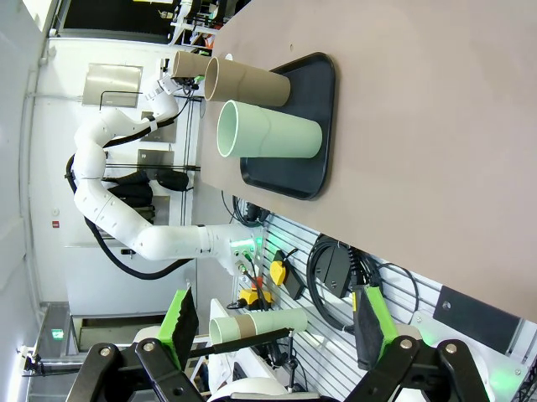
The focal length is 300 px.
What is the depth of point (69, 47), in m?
3.060
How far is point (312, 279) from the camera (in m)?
0.735
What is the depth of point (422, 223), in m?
0.331
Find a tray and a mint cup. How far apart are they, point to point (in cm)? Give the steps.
Tray: pixel (289, 174), depth: about 58.8 cm
Mint cup: pixel (268, 129), depth: about 43.9 cm
Gap across the image: about 6.5 cm
Depth gap = 58.8 - 43.9 = 14.9 cm
Distance = sqrt(gap across the image^2 + depth gap^2) = sqrt(6.5^2 + 14.9^2) = 16.3 cm
